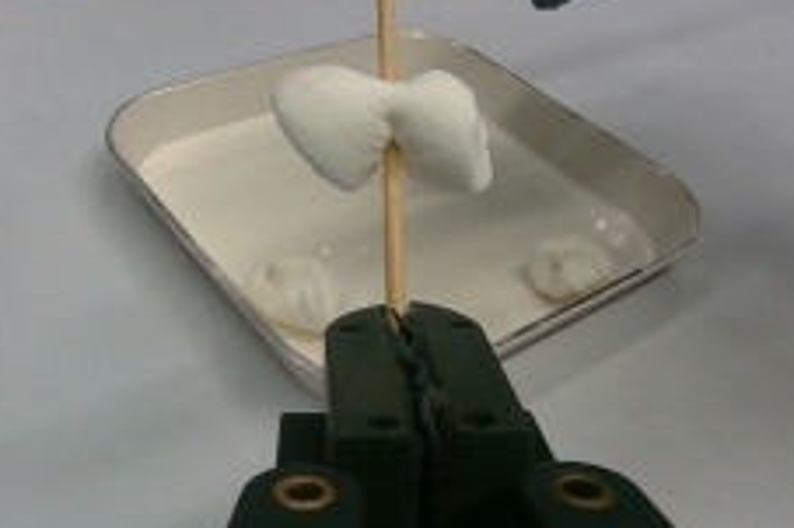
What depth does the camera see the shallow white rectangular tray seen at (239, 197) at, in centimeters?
About 24.9 cm
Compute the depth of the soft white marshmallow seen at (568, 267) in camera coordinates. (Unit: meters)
About 0.214 m
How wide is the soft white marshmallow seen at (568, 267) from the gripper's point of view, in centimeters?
About 2.2 cm
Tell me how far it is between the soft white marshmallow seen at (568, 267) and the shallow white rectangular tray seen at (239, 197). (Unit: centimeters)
About 10.6 cm
